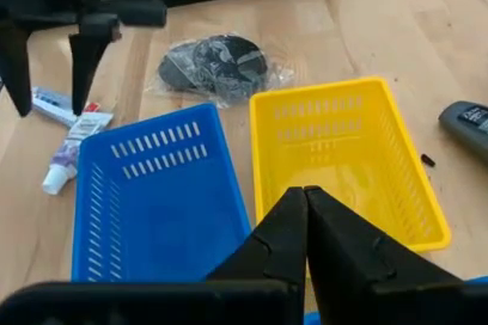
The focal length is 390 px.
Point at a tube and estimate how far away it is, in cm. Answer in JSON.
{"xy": [91, 122], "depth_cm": 39.4}
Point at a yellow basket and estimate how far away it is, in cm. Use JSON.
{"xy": [330, 138], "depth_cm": 34.8}
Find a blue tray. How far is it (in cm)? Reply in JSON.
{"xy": [160, 215], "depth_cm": 32.4}
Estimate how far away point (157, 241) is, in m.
0.308
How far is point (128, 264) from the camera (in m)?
0.298
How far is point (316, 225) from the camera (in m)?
0.084
